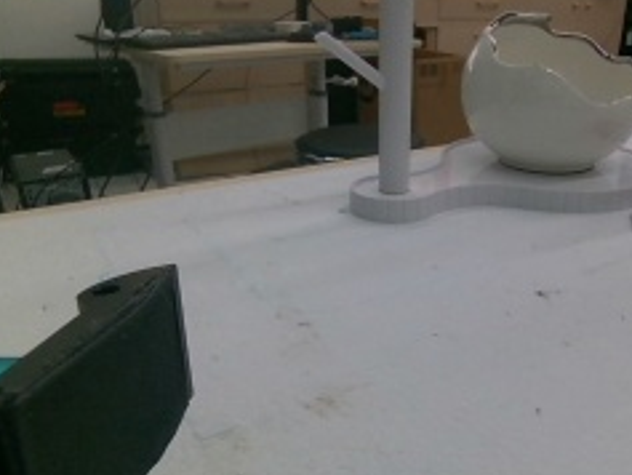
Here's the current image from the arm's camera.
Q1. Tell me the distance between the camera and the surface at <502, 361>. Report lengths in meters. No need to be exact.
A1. Looks like 0.22 metres.

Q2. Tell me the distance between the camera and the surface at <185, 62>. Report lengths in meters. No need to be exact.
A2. Looks like 1.39 metres.

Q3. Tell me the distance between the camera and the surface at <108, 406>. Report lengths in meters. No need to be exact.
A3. Looks like 0.07 metres.

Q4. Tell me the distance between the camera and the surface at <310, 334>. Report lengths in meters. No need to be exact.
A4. Looks like 0.24 metres.

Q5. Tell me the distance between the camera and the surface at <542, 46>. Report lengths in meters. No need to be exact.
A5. Looks like 0.44 metres.

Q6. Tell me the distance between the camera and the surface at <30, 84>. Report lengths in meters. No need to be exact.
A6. Looks like 2.34 metres.

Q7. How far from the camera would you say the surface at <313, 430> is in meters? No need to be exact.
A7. 0.19 metres from the camera.

